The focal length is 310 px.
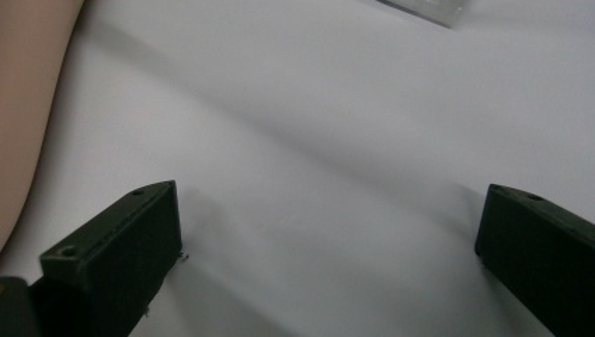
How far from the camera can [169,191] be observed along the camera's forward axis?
78 mm

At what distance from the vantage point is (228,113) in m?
0.124

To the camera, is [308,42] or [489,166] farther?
[308,42]

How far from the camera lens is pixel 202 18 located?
14.7cm

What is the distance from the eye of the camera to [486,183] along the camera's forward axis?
0.111 m

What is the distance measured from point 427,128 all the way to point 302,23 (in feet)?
0.252

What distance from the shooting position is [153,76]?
13.3cm

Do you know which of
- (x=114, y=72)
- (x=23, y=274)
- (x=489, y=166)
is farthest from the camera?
(x=114, y=72)

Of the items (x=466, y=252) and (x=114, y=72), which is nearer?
(x=466, y=252)

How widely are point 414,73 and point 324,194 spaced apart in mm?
69

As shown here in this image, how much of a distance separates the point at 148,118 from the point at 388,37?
11.2 cm

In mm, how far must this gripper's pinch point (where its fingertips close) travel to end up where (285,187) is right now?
13

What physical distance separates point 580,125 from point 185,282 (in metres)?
0.160

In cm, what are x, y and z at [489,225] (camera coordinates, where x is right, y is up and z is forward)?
(5.1, -1.5, 8.0)

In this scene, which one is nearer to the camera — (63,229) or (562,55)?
(63,229)

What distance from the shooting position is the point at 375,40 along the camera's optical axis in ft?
0.461

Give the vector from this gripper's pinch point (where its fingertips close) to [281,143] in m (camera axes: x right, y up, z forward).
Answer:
(-0.015, 0.016, 0.006)

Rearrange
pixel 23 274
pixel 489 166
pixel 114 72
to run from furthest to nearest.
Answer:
pixel 114 72, pixel 489 166, pixel 23 274

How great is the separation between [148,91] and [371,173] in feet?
0.323

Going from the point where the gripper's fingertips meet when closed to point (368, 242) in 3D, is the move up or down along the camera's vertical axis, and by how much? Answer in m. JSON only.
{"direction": "down", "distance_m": 0.018}

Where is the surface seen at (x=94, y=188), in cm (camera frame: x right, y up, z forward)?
(-7.4, -0.8, 11.1)

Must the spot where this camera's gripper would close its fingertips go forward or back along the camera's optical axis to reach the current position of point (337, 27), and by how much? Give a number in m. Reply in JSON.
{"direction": "forward", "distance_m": 0.032}

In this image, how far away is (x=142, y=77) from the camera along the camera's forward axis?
13.2cm

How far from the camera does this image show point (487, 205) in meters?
0.080

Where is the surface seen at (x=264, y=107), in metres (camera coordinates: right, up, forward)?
(-0.013, 0.025, 0.125)

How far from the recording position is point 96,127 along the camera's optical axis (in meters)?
0.122
